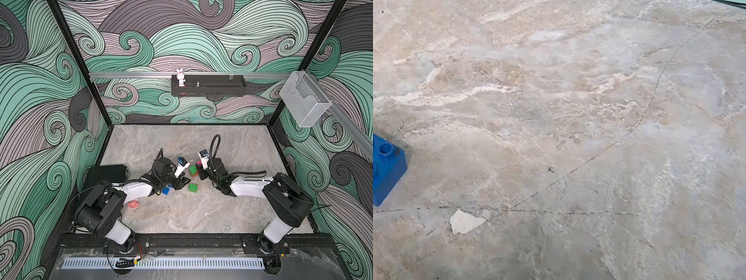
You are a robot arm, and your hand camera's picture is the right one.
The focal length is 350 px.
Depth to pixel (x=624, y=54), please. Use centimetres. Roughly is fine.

34

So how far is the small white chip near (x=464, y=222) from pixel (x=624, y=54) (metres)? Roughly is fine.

0.21

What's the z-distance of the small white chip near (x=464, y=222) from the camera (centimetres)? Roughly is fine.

20

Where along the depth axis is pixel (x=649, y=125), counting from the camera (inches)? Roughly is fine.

12

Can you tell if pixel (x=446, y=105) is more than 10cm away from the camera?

Yes.

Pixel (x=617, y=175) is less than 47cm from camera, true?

Yes.

